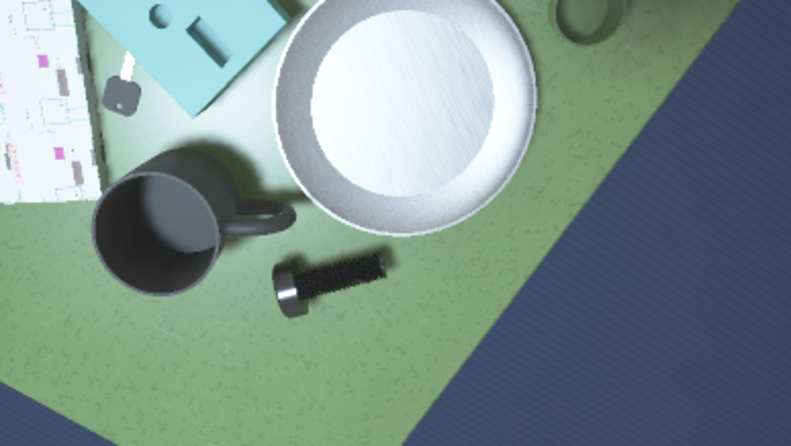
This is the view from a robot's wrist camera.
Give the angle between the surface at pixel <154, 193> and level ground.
roughly 0°
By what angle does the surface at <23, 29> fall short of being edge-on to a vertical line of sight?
roughly 90°
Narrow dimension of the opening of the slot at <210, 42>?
roughly 0.012 m
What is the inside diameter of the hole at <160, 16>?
roughly 0.013 m
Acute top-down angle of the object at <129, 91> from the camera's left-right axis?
roughly 69°
